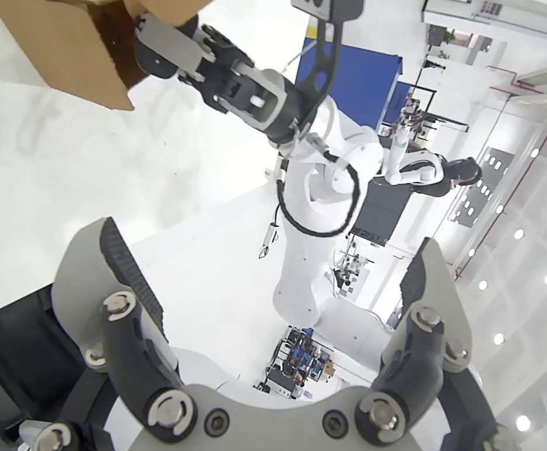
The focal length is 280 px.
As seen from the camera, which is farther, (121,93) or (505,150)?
(505,150)

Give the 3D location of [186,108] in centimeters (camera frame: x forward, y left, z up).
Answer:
(39.8, 12.4, 16.8)

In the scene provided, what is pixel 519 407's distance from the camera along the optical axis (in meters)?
5.095

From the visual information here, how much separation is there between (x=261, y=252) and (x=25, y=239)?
2.834 metres

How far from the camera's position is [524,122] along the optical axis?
6.380 metres

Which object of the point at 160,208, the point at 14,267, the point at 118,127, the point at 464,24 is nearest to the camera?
the point at 14,267

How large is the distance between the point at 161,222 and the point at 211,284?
211.0 centimetres

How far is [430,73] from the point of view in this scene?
653.0 cm

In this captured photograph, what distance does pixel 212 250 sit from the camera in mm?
2234

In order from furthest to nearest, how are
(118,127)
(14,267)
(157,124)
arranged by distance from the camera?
(157,124) → (118,127) → (14,267)

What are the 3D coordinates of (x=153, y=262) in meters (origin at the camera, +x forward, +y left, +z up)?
(1.673, 0.722, -0.223)

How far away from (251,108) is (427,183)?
2.371 metres

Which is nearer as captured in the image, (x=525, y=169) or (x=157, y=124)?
(x=157, y=124)

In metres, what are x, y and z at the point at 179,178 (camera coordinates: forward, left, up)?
(0.444, 0.149, 0.075)

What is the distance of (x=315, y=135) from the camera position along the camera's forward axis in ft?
0.936

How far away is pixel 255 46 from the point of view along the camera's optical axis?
47.7 cm

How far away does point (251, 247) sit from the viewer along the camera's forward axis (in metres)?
2.892

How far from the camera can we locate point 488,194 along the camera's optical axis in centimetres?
699.7

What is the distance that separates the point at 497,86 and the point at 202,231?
25.893ft

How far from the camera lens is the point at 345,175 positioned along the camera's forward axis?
0.335m

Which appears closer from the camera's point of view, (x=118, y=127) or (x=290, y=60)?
(x=118, y=127)

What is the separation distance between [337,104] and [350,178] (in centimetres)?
122.2

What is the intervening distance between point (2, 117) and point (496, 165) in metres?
8.860
